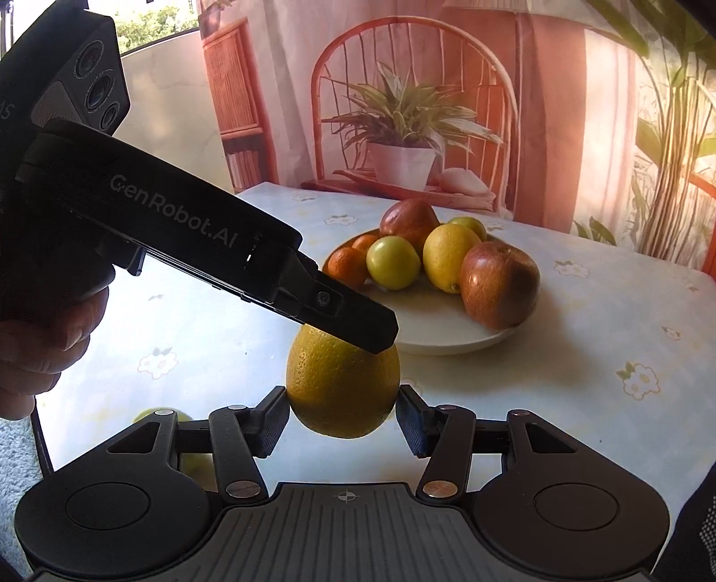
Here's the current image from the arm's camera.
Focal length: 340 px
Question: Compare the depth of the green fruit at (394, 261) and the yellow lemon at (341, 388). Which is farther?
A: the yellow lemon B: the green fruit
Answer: B

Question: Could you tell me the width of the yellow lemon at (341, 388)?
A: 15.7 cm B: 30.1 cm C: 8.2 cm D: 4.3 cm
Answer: D

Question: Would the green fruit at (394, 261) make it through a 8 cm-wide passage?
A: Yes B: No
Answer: A

